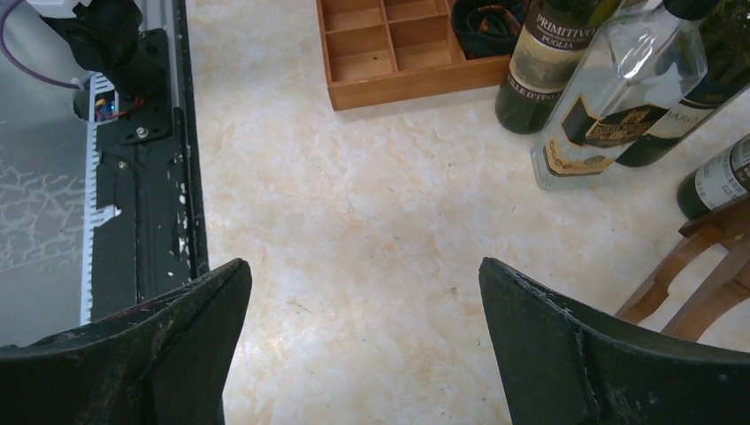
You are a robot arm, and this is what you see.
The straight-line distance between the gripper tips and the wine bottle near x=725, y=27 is 35 centimetres.
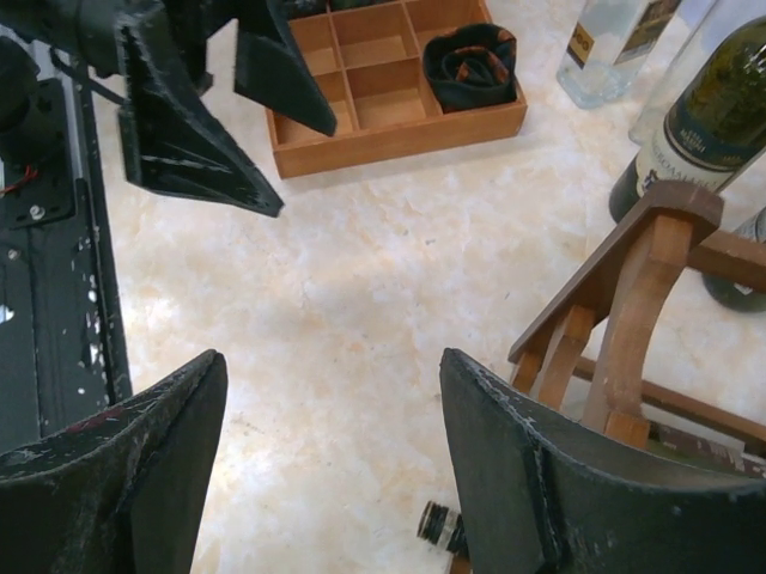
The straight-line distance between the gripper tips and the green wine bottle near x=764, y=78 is 37 centimetres.
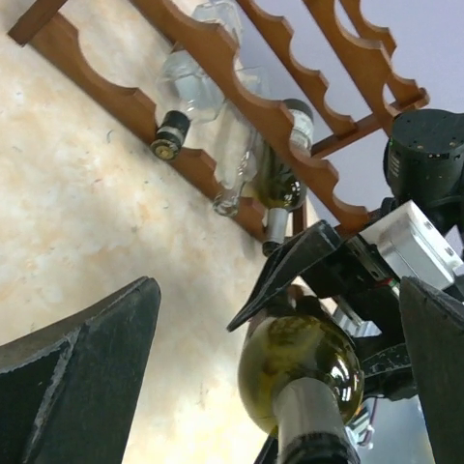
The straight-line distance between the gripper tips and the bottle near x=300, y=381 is 8 centimetres.
